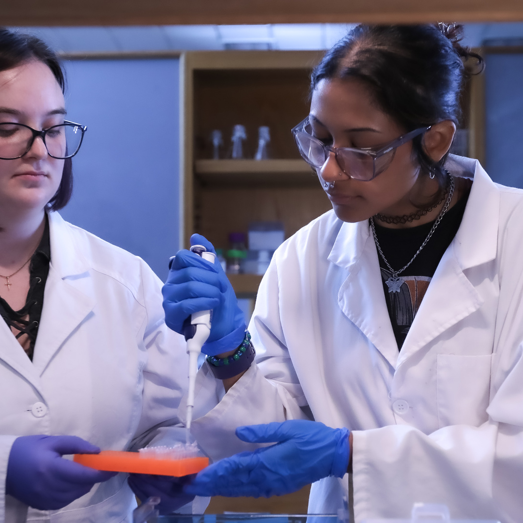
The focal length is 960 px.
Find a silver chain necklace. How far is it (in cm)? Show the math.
Location: (394, 273)
Edges: (386, 285), (453, 177)
Size in pixels = √((453 − 386)² + (285 − 177)²) = 127 px
Real size ≈ 15.6 cm
Distance from the camera = focal length × real size ÷ size in pixels = 960 × 15.6 ÷ 127 = 117.9 cm
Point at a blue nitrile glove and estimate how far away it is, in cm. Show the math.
Location: (277, 461)
Edges: (186, 488), (346, 440)
Size in pixels = √((346 − 186)² + (488 − 440)²) = 167 px
Real size ≈ 17.9 cm
Distance from the camera = focal length × real size ÷ size in pixels = 960 × 17.9 ÷ 167 = 102.9 cm
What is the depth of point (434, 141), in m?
1.11
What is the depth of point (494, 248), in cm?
109.6
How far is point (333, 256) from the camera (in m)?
1.22
